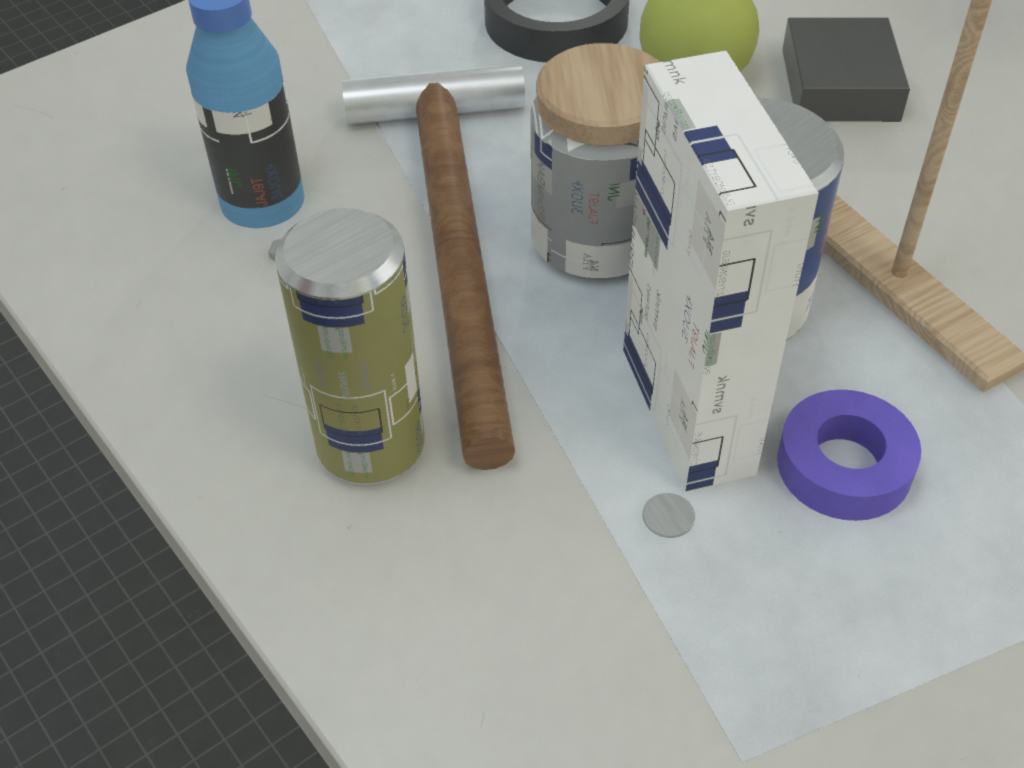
* **the bottle at x=243, y=115 camera distance:** 66.3 centimetres
* **the can at x=353, y=342 depth value:** 52.3 centimetres
* **Distance (the can at x=353, y=342, the hammer at x=455, y=231):** 17.3 centimetres
